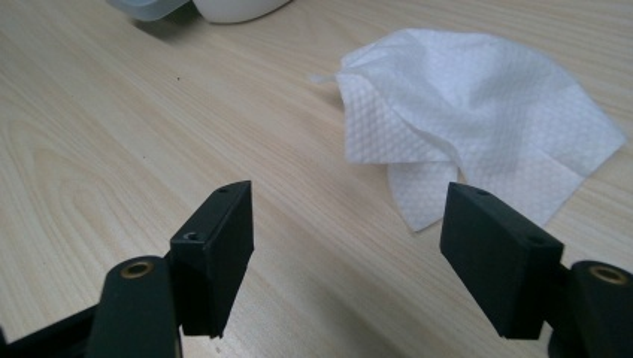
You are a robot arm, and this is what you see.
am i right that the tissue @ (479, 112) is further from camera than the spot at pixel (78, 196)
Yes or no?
No
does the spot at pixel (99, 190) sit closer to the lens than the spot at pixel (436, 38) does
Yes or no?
No
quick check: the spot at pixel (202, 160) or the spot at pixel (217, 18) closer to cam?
spot at pixel (202, 160)
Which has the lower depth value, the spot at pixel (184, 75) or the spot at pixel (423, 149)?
spot at pixel (423, 149)
